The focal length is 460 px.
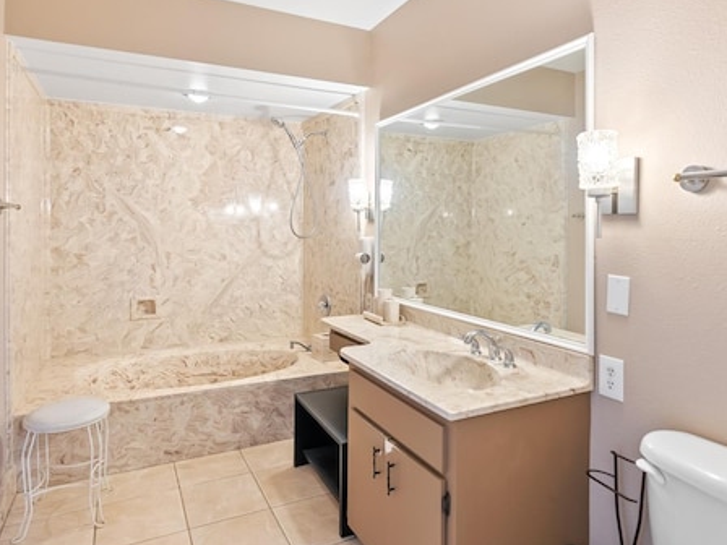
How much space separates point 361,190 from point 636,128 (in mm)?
1796

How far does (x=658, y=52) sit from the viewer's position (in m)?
1.38

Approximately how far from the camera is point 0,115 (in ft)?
7.17

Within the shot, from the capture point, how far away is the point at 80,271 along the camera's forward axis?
355 centimetres

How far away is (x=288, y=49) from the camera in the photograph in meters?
2.77

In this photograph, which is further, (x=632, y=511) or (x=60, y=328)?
(x=60, y=328)

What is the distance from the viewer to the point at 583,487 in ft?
5.34

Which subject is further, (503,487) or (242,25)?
(242,25)

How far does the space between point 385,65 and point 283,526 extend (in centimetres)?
260

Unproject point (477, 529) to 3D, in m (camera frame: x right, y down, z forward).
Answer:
(0.35, 0.78, 1.44)

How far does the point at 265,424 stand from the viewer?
9.73 ft

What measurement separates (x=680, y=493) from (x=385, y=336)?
1.43 m

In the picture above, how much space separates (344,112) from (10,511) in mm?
2947

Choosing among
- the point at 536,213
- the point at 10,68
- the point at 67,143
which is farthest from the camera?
the point at 67,143

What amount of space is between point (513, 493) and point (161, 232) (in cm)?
329

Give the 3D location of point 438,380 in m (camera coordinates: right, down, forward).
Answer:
(0.32, 0.46, 2.01)

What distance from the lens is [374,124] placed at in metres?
2.99

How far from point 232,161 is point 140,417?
2215 millimetres

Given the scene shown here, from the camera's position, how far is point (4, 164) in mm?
2237

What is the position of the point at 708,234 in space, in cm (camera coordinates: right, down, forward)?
(95, -11, 128)

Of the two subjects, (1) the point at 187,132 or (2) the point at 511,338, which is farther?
(1) the point at 187,132

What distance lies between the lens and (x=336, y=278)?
11.8 feet

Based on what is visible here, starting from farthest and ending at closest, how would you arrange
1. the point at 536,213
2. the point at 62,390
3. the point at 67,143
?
the point at 67,143, the point at 62,390, the point at 536,213
